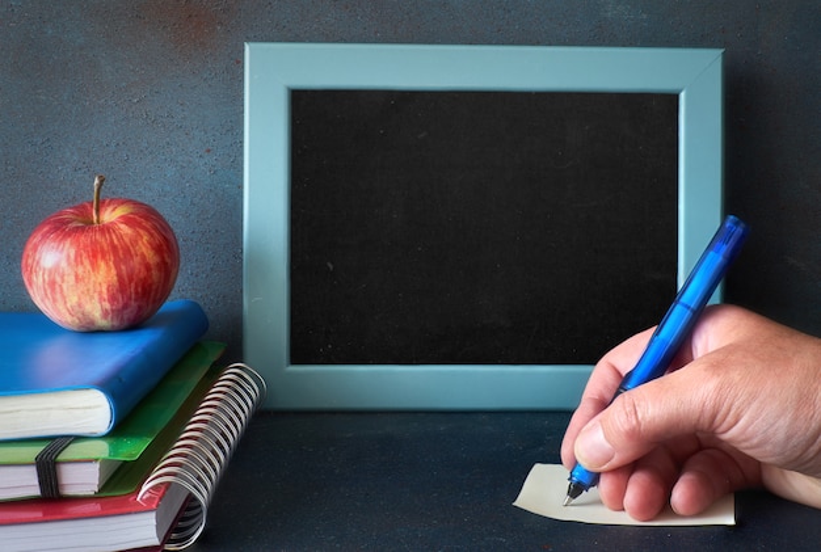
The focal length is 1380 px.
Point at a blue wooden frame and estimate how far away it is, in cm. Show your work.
Location: (447, 75)
Edge pixels: (247, 291), (719, 71)
Apparent size = √((719 − 247)² + (291 − 71)²) = 521 px
True size ≈ 25.9 cm
Distance = focal length × true size / apparent size = 1380 × 25.9 / 521 = 68.6 cm
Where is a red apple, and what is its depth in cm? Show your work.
Location: (101, 264)
Edge pixels: (24, 279), (179, 247)
Apparent size = √((179 − 24)² + (279 − 247)²) = 158 px
True size ≈ 7.3 cm
Distance = focal length × true size / apparent size = 1380 × 7.3 / 158 = 63.8 cm
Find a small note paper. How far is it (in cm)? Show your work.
Location: (594, 512)
Edge pixels: (521, 493), (733, 522)
Apparent size = √((733 − 521)² + (522 − 493)²) = 214 px
True size ≈ 8.7 cm
Distance = focal length × true size / apparent size = 1380 × 8.7 / 214 = 56.1 cm
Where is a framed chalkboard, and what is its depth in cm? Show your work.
Location: (468, 216)
Edge pixels: (244, 272), (720, 154)
Apparent size = √((720 − 244)² + (272 − 154)²) = 490 px
True size ≈ 24.5 cm
Distance = focal length × true size / apparent size = 1380 × 24.5 / 490 = 69.0 cm
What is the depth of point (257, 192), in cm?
68.4
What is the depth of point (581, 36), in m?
0.73
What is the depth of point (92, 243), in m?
0.63
